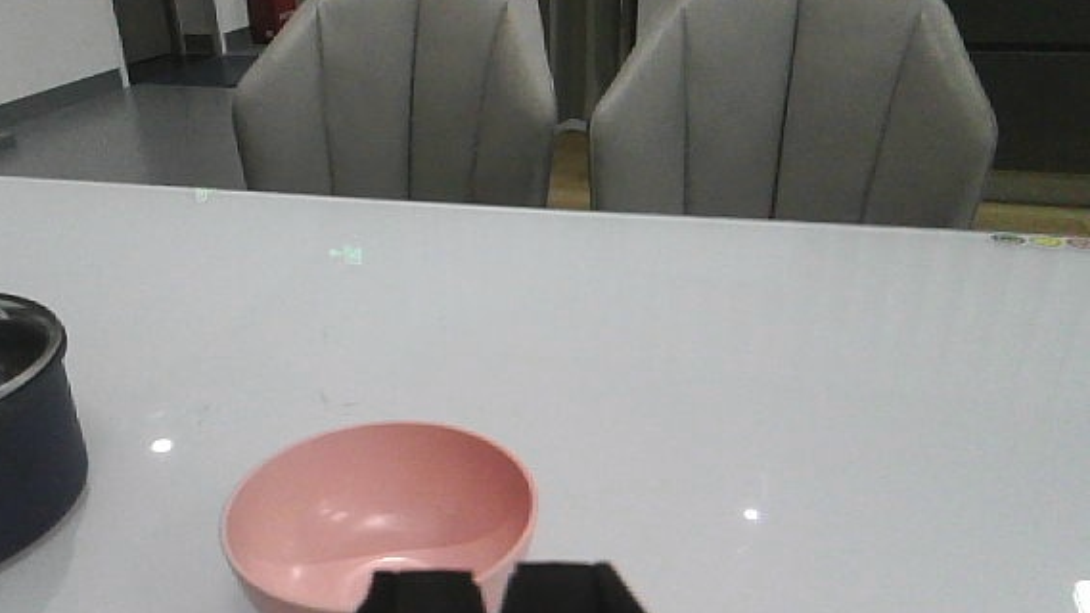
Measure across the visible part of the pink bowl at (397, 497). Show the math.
Real size ≈ 13.1 cm
Opposite edges: (233, 567), (536, 491)
Apparent size = √((536 - 233)² + (567 - 491)²) = 312 px
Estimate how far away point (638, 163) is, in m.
1.22
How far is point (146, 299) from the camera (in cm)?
75.7
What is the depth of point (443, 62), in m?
1.35
